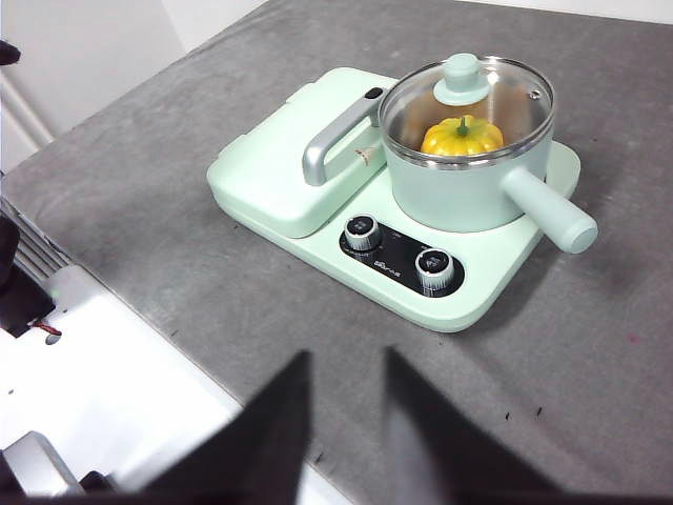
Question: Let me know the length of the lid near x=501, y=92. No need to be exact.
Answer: Best guess, 6 inches.

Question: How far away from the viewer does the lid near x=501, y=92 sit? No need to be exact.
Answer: It's about 18 inches away.

